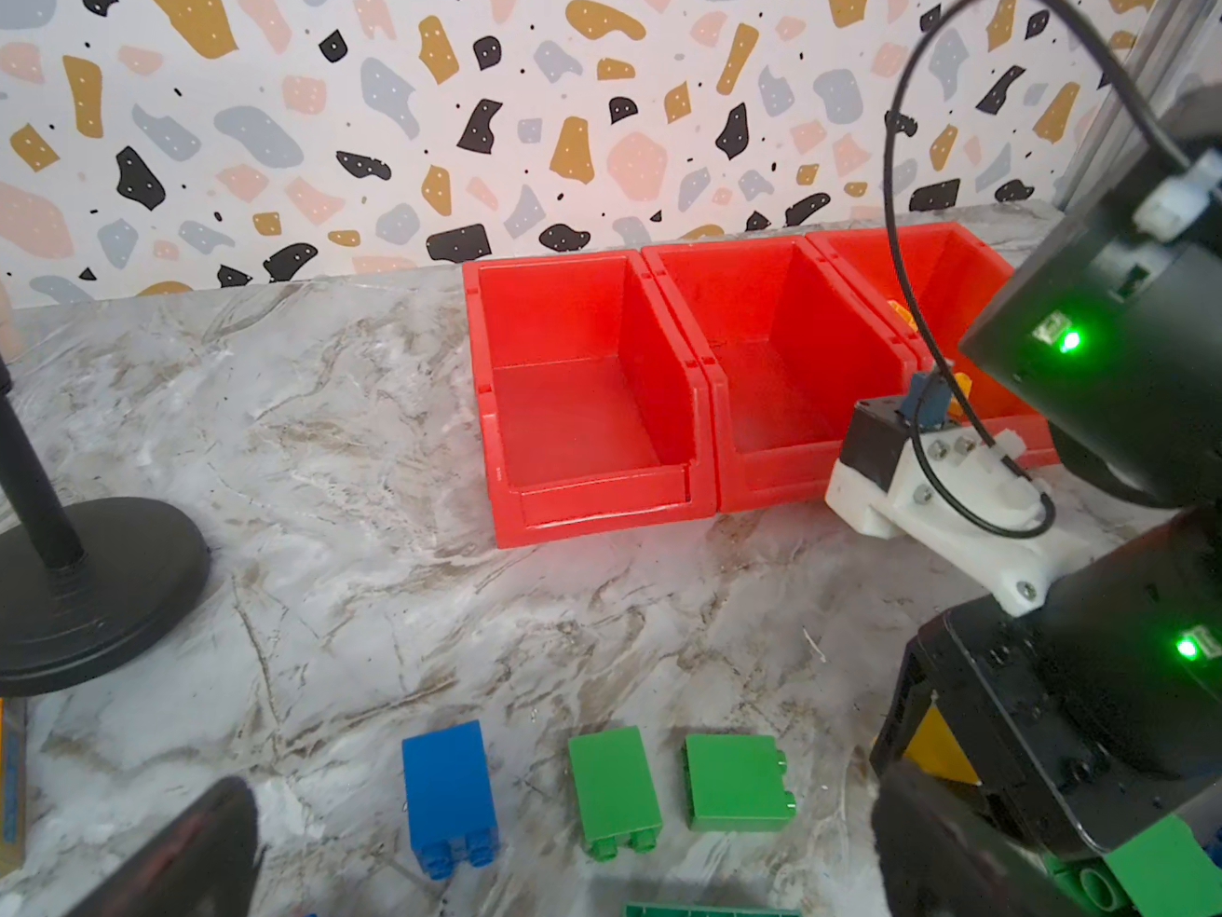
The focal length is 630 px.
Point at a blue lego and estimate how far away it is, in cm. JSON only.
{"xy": [454, 831], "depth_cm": 23.0}
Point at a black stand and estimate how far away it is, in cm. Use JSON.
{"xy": [68, 595], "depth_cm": 29.1}
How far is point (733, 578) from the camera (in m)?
0.342
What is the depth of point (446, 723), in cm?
28.8
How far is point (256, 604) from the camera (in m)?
0.327
